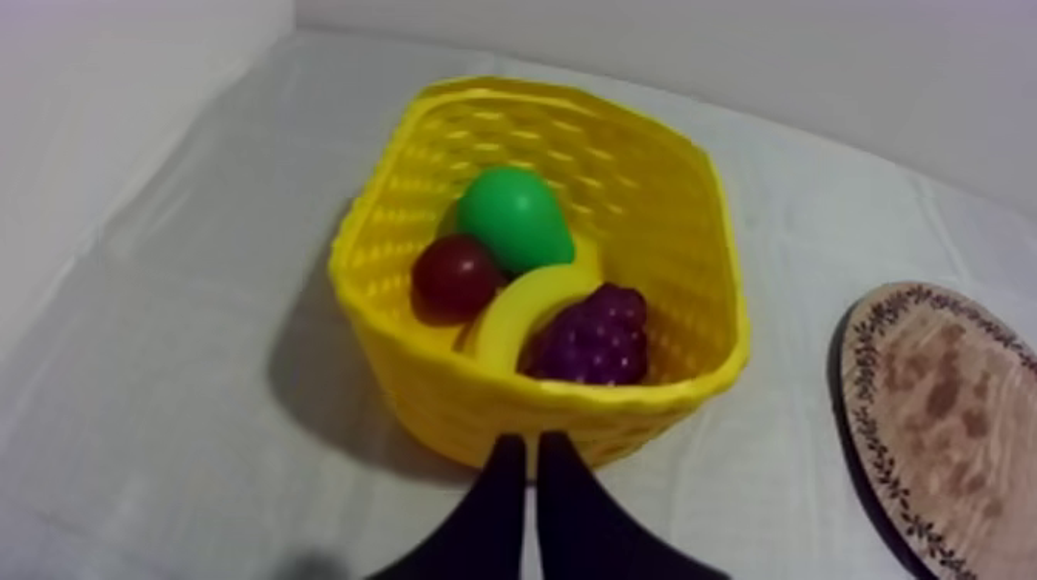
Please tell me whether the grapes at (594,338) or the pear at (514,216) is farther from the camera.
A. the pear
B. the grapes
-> A
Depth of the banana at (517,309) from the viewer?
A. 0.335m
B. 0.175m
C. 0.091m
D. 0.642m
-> A
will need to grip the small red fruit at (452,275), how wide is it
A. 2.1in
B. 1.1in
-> A
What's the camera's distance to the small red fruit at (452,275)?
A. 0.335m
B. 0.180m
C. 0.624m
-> A
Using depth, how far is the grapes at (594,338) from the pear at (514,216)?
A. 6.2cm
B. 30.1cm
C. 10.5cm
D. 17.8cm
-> C
